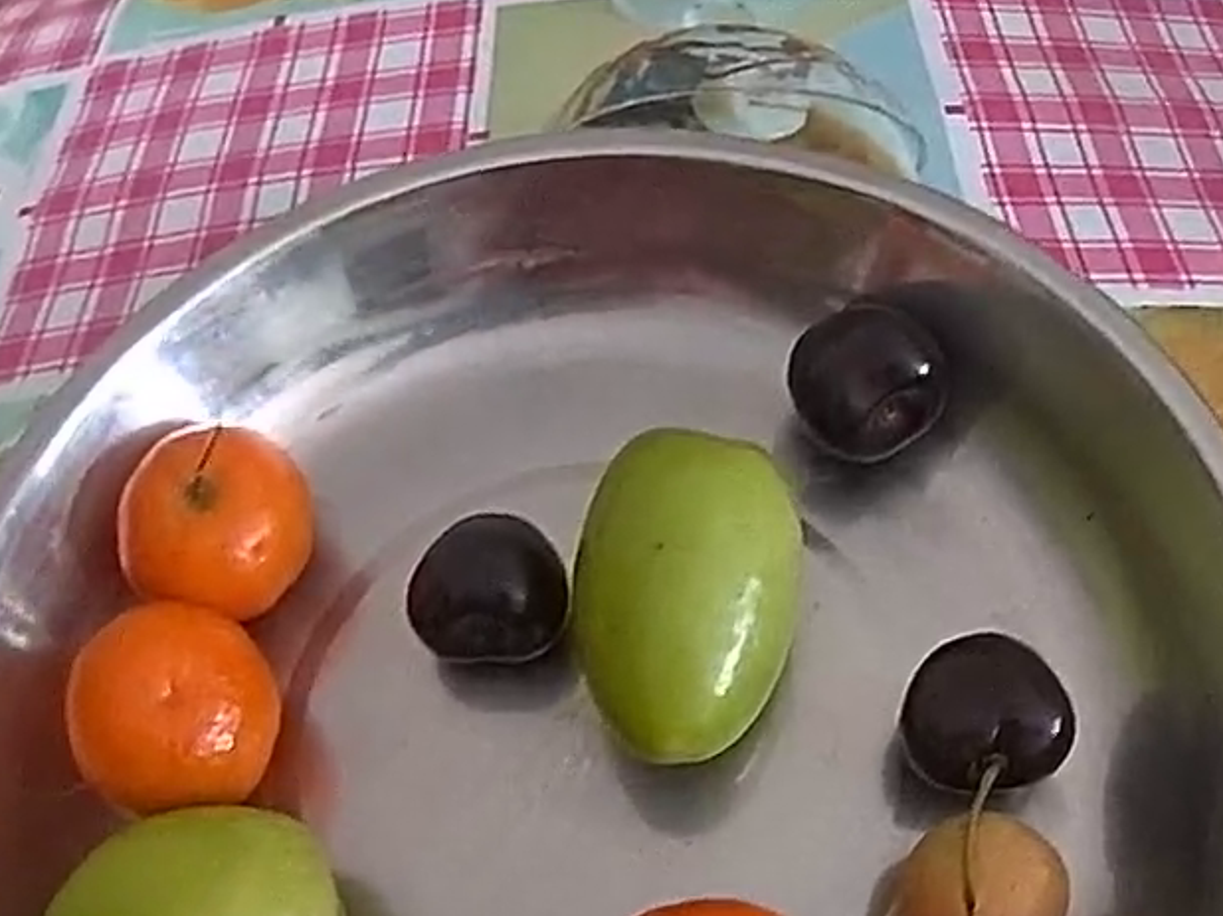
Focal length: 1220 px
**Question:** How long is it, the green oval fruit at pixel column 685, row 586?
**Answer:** 2.1 in

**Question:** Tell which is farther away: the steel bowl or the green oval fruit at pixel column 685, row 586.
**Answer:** the steel bowl

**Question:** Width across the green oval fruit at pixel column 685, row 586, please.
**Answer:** 1.4 in

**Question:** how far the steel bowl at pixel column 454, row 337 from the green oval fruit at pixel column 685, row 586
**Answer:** 3.7 in

